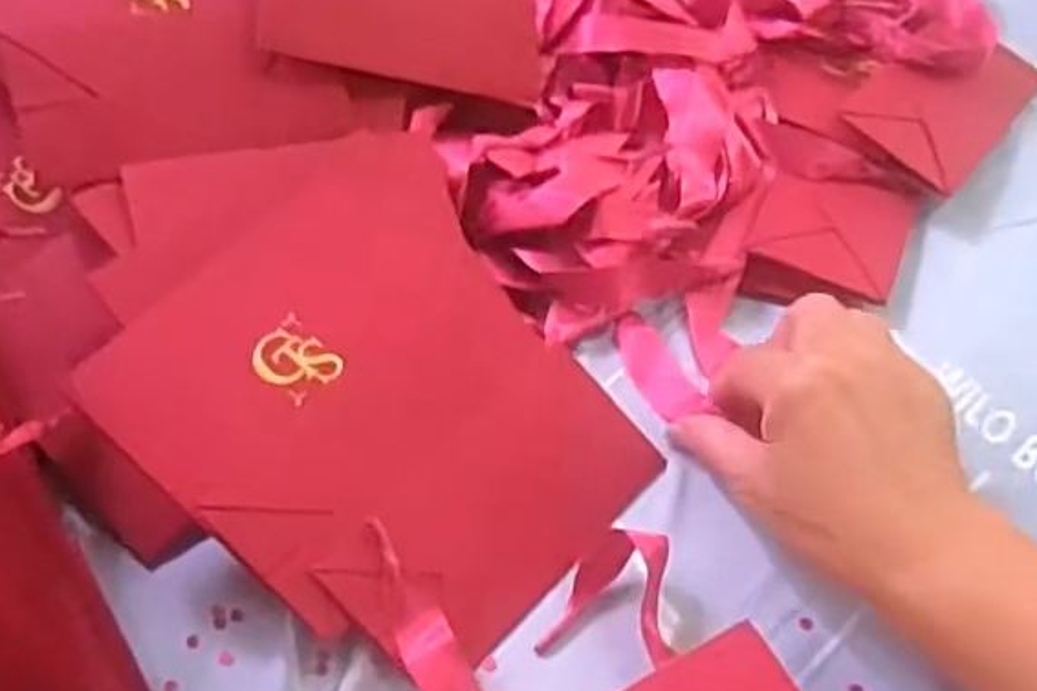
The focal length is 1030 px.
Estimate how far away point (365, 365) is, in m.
0.395
